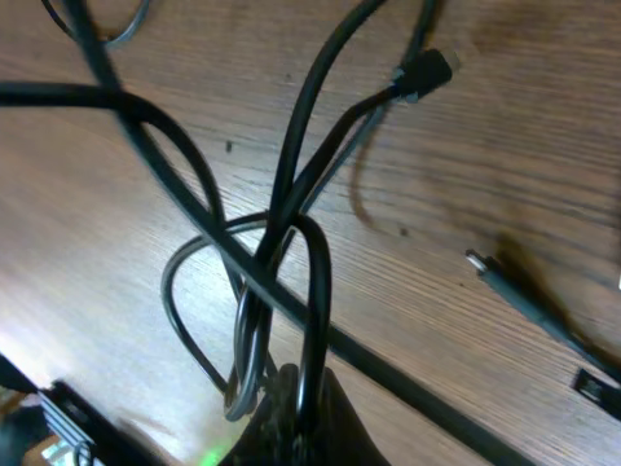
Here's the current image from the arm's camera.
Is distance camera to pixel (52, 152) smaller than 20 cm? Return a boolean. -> false
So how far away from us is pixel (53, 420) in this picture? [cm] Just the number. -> 45.7
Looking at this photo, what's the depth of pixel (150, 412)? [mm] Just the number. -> 352
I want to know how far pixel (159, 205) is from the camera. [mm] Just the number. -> 239
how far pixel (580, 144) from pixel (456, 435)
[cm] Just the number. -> 12.8
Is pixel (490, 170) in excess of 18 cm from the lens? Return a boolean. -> false
